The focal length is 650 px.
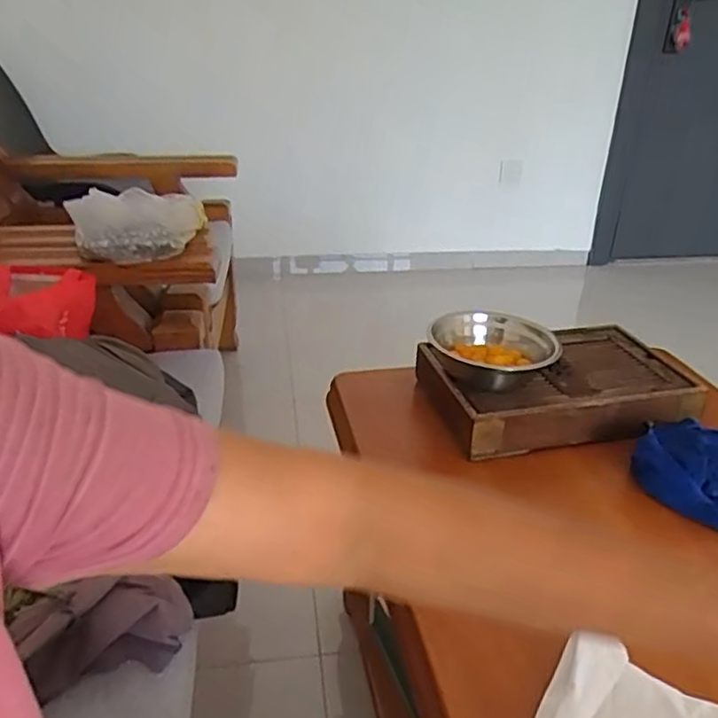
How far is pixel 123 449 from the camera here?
25.3cm

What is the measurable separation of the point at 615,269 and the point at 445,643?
2.440m

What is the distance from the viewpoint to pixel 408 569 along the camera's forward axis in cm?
30.2

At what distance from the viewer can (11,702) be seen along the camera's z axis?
0.700 feet

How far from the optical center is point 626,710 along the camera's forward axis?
0.495m

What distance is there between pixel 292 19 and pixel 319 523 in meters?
1.450

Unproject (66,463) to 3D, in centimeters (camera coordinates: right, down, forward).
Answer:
(-10.6, 3.8, 23.6)

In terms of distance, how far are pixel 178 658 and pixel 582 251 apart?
2.469m

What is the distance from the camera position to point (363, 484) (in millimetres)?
314

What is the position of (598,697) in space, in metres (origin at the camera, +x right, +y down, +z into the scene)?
(0.175, 0.247, 0.477)

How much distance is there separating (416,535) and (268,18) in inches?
58.65

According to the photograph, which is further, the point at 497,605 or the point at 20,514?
the point at 497,605

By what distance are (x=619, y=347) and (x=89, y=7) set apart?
1612 millimetres

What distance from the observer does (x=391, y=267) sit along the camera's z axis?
9.233 feet

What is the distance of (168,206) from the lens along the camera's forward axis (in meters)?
1.135

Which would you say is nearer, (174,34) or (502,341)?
(502,341)

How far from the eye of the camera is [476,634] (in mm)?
562

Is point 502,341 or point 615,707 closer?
point 615,707

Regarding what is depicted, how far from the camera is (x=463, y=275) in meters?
2.834

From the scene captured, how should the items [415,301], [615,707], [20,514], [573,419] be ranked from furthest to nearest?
[415,301] → [573,419] → [615,707] → [20,514]

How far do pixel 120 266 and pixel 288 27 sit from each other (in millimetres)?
806

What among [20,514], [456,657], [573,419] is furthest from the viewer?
[573,419]

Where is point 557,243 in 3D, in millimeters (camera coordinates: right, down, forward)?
(819, -478, 2698)
